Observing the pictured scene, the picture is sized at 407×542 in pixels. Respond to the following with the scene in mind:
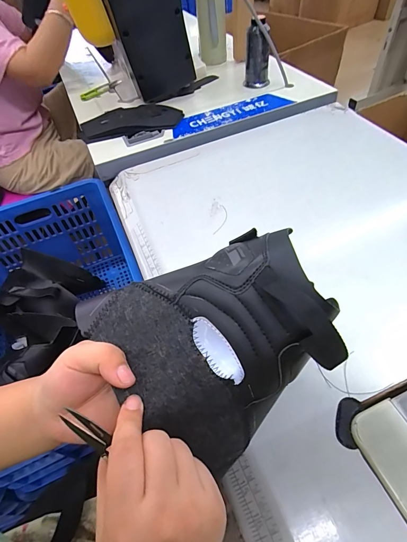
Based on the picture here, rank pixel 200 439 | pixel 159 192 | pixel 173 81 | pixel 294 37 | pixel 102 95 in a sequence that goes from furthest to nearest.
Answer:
pixel 294 37
pixel 102 95
pixel 173 81
pixel 159 192
pixel 200 439

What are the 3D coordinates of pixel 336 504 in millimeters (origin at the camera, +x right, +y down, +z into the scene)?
(111, 195, 259)

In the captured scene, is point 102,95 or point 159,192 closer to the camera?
point 159,192

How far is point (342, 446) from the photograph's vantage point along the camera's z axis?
28.4 centimetres

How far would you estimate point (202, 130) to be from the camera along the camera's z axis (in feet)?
2.069

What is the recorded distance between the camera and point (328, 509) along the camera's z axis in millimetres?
258

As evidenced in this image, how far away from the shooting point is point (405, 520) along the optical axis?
0.248 metres

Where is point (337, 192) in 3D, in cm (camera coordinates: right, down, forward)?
(22.5, -13.2, 52.1)

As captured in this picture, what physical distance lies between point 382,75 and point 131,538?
269.7 cm

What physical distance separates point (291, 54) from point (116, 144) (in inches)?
40.05

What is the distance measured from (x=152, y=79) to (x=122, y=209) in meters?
0.334

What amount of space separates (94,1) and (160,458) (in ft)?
2.528

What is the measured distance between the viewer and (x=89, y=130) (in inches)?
25.50

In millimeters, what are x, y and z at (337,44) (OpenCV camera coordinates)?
(592, -999, 1371)

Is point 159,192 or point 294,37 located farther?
point 294,37

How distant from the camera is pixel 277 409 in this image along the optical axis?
31.0 cm

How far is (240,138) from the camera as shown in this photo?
24.31 inches

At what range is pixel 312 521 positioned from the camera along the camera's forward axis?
0.835 ft

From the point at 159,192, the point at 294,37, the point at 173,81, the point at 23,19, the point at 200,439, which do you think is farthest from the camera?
the point at 294,37

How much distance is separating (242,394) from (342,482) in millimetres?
140

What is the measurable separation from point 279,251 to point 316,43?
58.93 inches

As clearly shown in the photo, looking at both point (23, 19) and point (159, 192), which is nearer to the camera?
point (159, 192)

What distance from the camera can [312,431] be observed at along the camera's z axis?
29.4 cm
